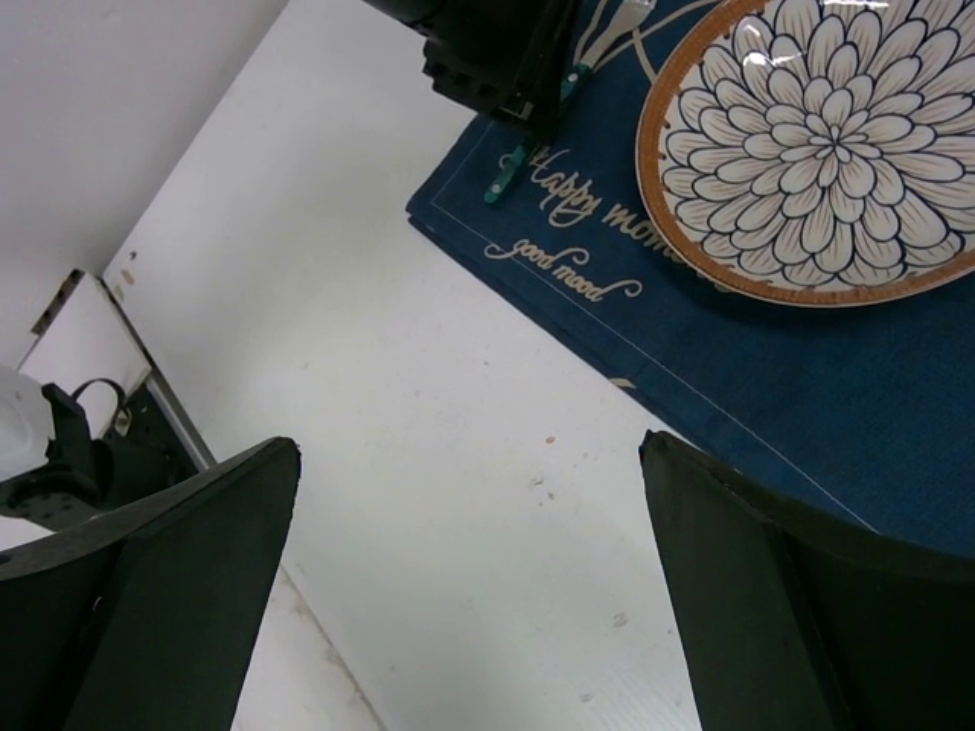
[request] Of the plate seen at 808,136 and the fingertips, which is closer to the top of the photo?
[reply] the plate seen at 808,136
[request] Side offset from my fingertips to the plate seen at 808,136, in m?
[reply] 0.184 to the right
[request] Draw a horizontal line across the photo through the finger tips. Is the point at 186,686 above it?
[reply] no
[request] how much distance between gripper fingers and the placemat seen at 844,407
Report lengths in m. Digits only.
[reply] 0.236
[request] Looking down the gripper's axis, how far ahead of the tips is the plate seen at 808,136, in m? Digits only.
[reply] 0.231
